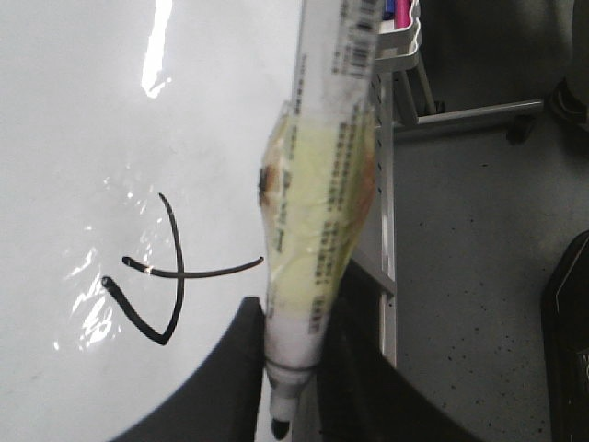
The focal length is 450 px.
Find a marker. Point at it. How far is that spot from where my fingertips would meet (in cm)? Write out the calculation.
Where the fingertips would meet: pixel (293, 331), depth ≈ 11.6 cm
Marker: pixel (317, 163), depth ≈ 8.9 cm
Ahead = object depth - fingertip depth = 8.9 - 11.6 = -2.7 cm
Right of the fingertips ≈ 0.5 cm
Down from the fingertips ≈ -4.1 cm
Distance = sqrt(ahead^2 + right^2 + down^2) = sqrt((-2.7)^2 + 0.5^2 + (-4.1)^2) = 4.9 cm
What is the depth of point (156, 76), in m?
0.268
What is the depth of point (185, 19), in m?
0.286
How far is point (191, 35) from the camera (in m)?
0.286
